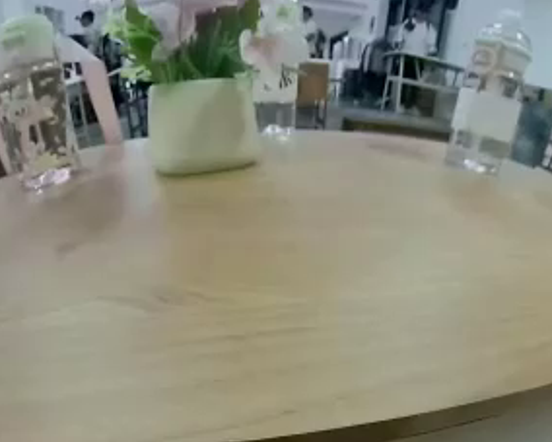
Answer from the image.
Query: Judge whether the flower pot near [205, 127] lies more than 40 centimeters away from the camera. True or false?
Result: False
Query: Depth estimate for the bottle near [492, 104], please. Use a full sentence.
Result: The estimated depth of the bottle near [492, 104] from the camera is 29.7 centimeters.
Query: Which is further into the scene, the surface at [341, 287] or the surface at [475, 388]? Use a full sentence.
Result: Comparing the surface at [475, 388] and the surface at [341, 287], the more distant object is the surface at [341, 287].
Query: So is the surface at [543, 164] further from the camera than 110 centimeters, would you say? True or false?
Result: True
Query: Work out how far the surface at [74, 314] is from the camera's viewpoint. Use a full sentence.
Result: Seen from the camera, the surface at [74, 314] lies at a depth of 11.1 centimeters.
